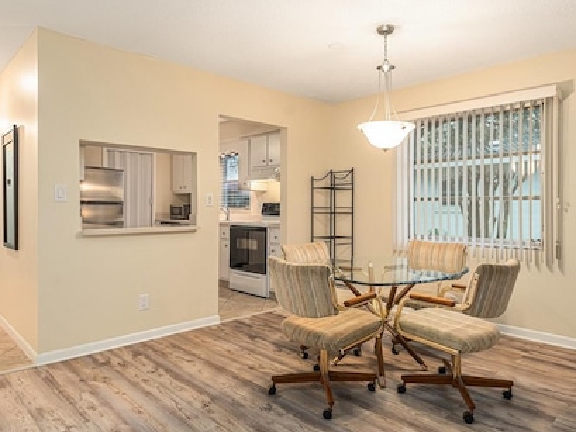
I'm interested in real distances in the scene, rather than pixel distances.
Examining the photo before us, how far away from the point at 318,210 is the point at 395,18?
108 inches

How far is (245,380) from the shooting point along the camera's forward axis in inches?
111

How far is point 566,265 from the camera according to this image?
3372 mm

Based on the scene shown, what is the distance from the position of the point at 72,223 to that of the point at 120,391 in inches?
53.7

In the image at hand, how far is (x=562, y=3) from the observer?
2.56 m

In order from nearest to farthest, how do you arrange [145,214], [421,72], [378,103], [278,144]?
[421,72] < [378,103] < [278,144] < [145,214]

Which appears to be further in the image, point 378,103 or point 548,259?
point 378,103

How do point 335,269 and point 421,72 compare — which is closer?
point 335,269

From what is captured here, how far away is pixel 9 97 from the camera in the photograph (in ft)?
12.6

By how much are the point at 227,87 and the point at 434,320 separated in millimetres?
2981

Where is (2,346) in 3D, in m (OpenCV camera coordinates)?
(-2.37, 1.09, 3.55)

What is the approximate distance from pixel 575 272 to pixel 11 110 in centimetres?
507

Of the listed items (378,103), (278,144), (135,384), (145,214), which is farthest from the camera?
(145,214)

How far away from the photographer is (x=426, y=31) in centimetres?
300

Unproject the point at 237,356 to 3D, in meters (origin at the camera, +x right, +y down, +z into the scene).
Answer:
(-0.39, 1.10, 3.26)

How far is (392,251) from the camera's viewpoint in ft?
15.0

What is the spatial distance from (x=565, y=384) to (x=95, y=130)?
3.89 meters

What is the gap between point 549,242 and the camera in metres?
3.44

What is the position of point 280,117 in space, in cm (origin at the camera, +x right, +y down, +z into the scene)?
(-7, -114, 472)

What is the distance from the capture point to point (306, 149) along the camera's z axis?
5012 mm

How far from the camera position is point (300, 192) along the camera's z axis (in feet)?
16.3

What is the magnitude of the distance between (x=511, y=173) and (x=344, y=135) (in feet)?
6.77

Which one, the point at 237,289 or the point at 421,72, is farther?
the point at 237,289
